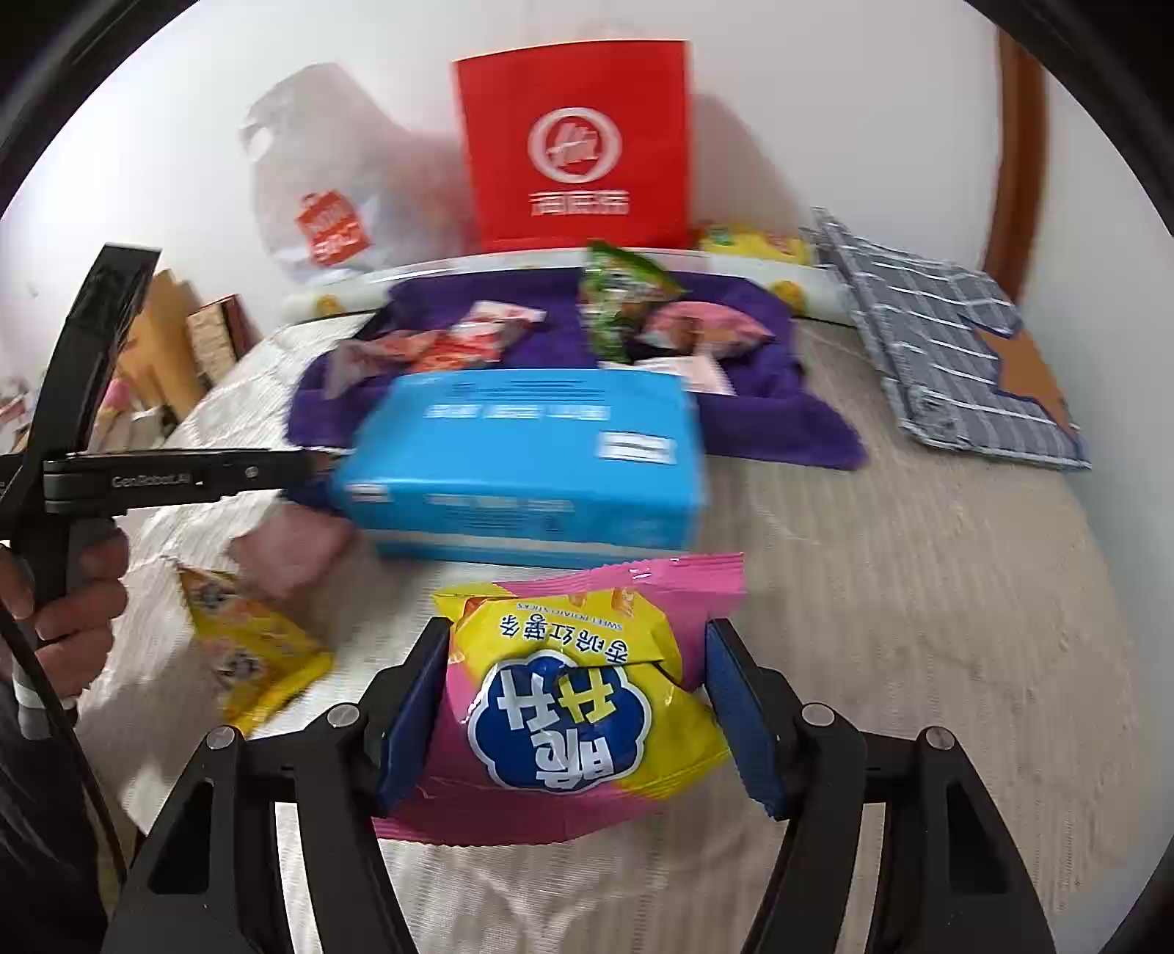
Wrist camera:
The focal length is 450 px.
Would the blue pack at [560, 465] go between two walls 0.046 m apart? No.
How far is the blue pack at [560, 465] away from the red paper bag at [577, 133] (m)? 0.376 m.
